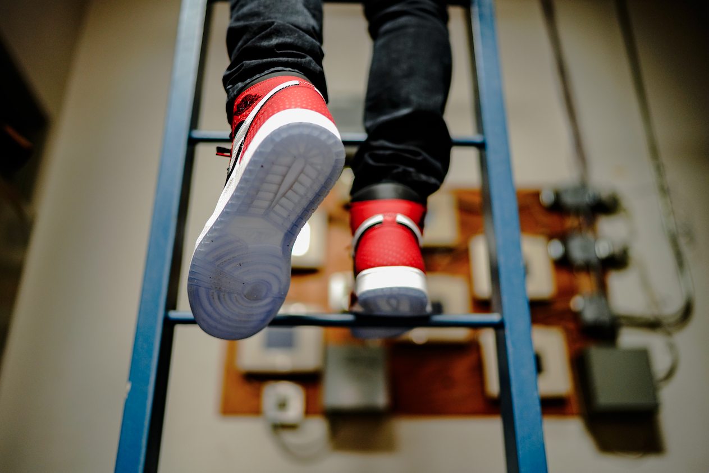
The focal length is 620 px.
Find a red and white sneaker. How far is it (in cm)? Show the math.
Pixel: (264, 206)
Opposite edges: (221, 338), (304, 80)
Span in the image = sqrt((304 - 221)**2 + (338 - 80)**2) = 271 px
Physical span ~ 29.0 cm
Depth = focal length * physical span / span in the image = 620 * 29.0 / 271 = 66.3 cm
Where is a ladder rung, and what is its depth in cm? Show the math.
Pixel: (366, 319)
Opposite edges: (165, 316), (500, 322)
Span in the image = sqrt((500 - 165)**2 + (322 - 316)**2) = 335 px
Physical span ~ 43.1 cm
Depth = focal length * physical span / span in the image = 620 * 43.1 / 335 = 79.8 cm
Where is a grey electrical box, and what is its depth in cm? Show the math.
Pixel: (618, 381)
Opposite edges: (581, 357), (658, 405)
Span in the image = sqrt((658 - 581)**2 + (405 - 357)**2) = 91 px
Physical span ~ 21.9 cm
Depth = focal length * physical span / span in the image = 620 * 21.9 / 91 = 149.2 cm
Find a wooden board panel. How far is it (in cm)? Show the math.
Pixel: (425, 363)
Opposite edges: (224, 380), (587, 281)
Span in the image = sqrt((587 - 224)**2 + (380 - 281)**2) = 376 px
Physical span ~ 94.8 cm
Depth = focal length * physical span / span in the image = 620 * 94.8 / 376 = 156.3 cm
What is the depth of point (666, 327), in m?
1.650
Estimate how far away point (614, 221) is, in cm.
176.8
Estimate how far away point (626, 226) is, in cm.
176.8
